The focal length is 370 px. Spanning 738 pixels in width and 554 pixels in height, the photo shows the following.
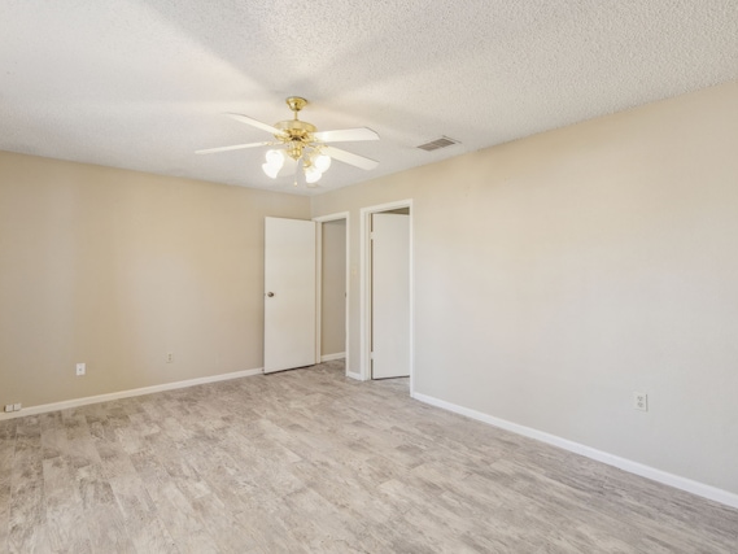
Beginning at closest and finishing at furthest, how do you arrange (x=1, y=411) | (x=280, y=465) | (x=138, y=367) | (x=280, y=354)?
(x=280, y=465) → (x=1, y=411) → (x=138, y=367) → (x=280, y=354)

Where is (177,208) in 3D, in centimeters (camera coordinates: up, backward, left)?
(77, -422, 217)

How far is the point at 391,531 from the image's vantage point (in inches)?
74.2

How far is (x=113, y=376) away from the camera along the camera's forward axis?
3.83 metres

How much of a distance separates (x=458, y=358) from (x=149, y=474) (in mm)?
2553

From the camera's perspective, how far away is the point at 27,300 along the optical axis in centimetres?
341

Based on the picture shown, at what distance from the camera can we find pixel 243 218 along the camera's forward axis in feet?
15.5

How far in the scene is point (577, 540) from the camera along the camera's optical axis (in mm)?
1815

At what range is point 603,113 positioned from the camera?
8.38 feet

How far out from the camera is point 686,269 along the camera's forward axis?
2253 millimetres

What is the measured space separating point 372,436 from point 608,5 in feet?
9.70

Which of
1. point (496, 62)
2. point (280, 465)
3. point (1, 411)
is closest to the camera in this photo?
point (496, 62)

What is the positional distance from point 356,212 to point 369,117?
2.03 m

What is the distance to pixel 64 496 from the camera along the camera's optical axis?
2.17m

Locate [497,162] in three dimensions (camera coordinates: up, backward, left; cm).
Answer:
(98, -321, -110)

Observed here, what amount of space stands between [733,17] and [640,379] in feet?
6.47

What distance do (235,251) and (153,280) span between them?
97cm

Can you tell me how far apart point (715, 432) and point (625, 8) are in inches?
90.5

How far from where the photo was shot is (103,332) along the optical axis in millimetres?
3774

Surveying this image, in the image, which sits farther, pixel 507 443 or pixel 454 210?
pixel 454 210

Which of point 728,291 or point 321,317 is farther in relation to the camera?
point 321,317

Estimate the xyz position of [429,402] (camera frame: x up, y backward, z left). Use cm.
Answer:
(-126, -374, -61)

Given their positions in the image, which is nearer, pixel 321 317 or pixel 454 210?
pixel 454 210
